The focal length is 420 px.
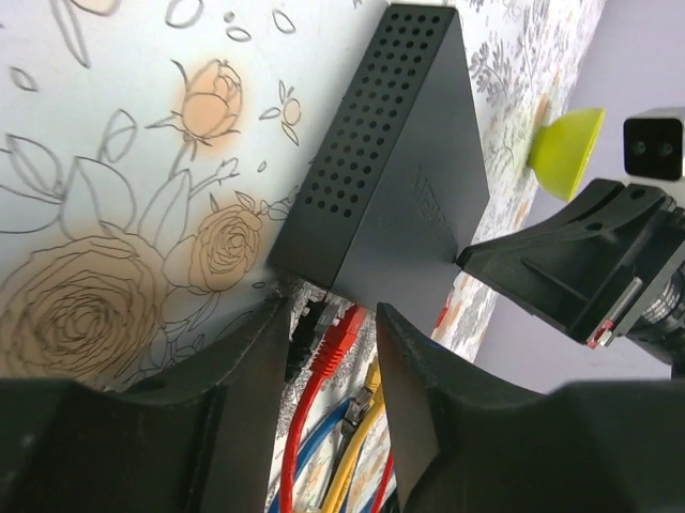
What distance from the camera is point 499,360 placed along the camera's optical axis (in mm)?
793

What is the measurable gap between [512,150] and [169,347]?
1.276 feet

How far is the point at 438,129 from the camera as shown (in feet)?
0.509

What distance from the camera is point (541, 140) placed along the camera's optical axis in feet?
1.602

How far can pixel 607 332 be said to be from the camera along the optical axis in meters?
0.245

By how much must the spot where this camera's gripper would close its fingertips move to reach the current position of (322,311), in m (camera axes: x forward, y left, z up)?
(0.002, 0.003, 0.000)

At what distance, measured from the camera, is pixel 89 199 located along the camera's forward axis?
3.23 inches

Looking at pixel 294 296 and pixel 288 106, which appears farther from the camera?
pixel 294 296

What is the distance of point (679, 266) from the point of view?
0.784 feet

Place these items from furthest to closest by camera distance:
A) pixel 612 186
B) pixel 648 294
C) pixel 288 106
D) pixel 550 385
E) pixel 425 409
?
pixel 550 385 → pixel 612 186 → pixel 648 294 → pixel 288 106 → pixel 425 409

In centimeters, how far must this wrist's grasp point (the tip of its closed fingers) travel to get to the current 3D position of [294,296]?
1.7

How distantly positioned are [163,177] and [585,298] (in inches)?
9.74

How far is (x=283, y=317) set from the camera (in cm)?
13.5

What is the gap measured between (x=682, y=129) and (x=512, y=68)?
115mm

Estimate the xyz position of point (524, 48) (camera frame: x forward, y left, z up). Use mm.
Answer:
(317, -146, 162)

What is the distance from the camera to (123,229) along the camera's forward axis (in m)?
0.090

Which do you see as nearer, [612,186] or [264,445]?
[264,445]

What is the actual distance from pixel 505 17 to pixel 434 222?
0.160 meters

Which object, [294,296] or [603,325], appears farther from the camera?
[603,325]

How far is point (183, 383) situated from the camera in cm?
7.6

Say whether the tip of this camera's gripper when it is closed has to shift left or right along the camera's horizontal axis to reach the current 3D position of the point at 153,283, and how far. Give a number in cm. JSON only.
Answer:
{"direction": "left", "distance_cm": 4.3}

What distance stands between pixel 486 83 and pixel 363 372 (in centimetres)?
19.9

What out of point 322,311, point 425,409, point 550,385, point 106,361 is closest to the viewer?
point 425,409

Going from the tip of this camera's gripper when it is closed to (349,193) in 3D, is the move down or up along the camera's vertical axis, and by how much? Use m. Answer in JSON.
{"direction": "up", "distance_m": 0.039}

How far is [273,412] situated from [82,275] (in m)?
0.062

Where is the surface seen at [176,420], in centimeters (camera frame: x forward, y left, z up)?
(4.8, 1.8, -1.8)

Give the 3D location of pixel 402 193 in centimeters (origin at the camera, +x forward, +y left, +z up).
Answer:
(14.8, -2.4, 2.4)
